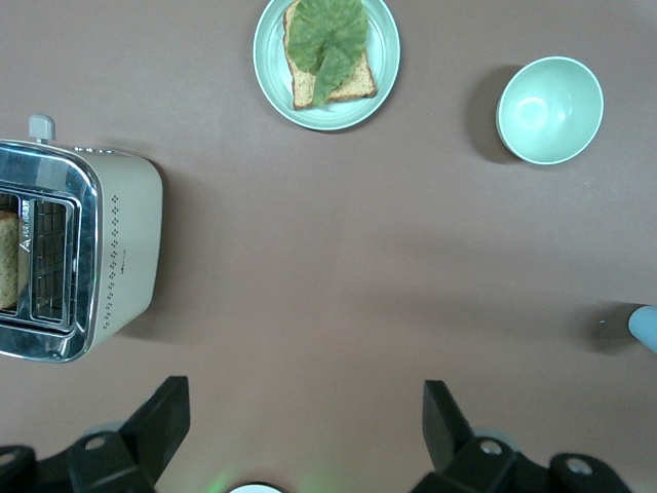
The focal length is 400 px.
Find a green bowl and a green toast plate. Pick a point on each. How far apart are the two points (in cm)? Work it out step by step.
Green bowl: pixel (550, 105), depth ≈ 54.9 cm
Green toast plate: pixel (384, 50), depth ≈ 54.2 cm
Offset in the image plane ≈ 24.3 cm
Depth offset = 54.9 − 54.2 = 0.7 cm
Straight-line distance = √(offset in the image plane² + depth offset²) = √(24.3² + 0.7²) = 24.3 cm
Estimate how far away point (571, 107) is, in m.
0.540
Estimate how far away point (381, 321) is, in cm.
63.4
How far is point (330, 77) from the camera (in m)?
0.523
